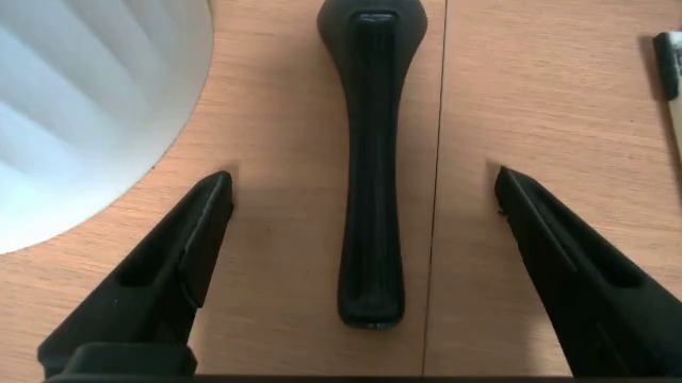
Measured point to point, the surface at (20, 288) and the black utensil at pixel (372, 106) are 151 millimeters apart.
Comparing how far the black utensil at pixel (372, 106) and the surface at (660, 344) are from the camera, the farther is the black utensil at pixel (372, 106).
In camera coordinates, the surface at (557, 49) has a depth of 147 millimeters.
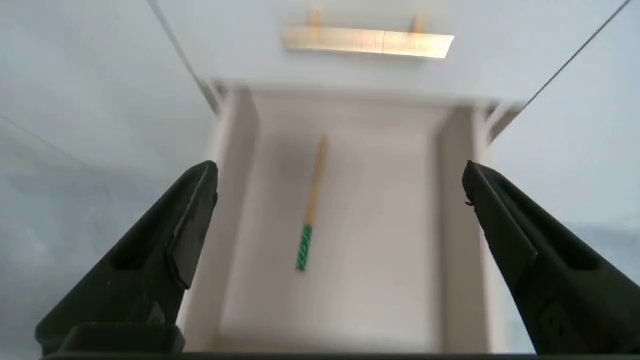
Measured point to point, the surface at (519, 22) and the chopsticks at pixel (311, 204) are 394 millimeters apart.
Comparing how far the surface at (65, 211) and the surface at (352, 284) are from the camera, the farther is the surface at (65, 211).
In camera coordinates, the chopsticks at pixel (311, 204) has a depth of 565 millimeters.
